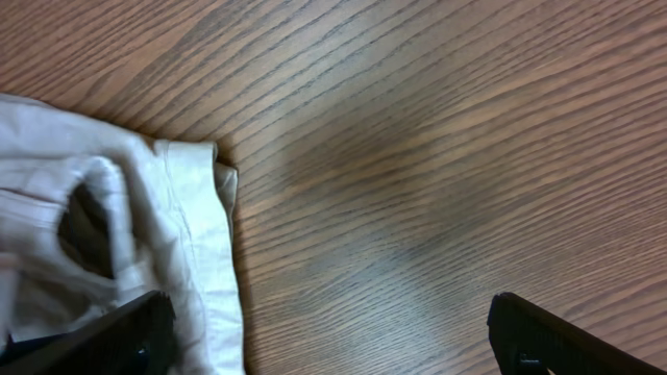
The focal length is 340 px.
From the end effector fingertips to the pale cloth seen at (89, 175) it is 20.5 cm.
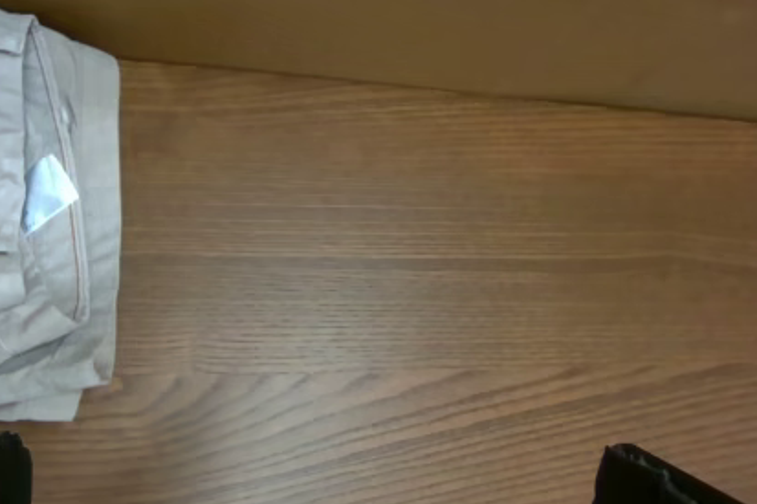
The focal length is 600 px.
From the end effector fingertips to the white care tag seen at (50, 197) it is 35.1 cm.
